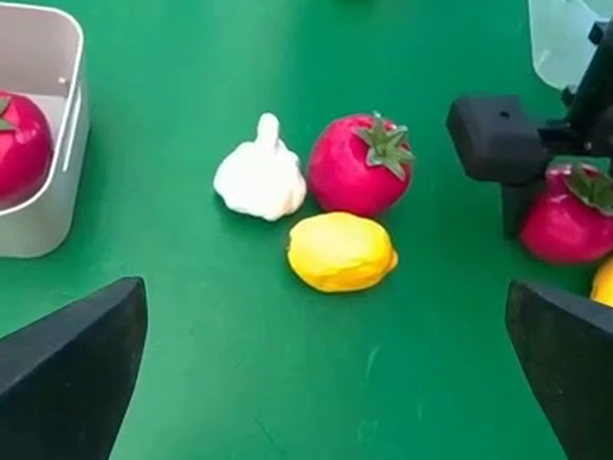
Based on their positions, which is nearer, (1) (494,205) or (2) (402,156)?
(2) (402,156)

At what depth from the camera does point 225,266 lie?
35.9 cm

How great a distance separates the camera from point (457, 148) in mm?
331

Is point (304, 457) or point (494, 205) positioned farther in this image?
point (494, 205)

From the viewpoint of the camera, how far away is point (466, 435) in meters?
0.343

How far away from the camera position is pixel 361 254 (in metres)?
0.333

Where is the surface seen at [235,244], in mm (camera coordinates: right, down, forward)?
(-48, 10, 367)

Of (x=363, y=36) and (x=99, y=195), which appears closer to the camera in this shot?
(x=99, y=195)

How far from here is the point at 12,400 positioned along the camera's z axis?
0.063 m

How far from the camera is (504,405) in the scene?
35.6cm

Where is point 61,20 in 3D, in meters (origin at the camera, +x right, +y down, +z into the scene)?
(-0.149, -0.127, 0.320)

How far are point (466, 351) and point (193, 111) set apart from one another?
0.844ft

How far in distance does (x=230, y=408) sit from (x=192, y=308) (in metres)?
0.066

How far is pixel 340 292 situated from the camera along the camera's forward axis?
366 millimetres

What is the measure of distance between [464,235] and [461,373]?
10.0 centimetres

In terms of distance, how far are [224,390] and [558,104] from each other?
1.201 feet

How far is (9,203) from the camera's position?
34.1cm

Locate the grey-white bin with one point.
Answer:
(59, 109)
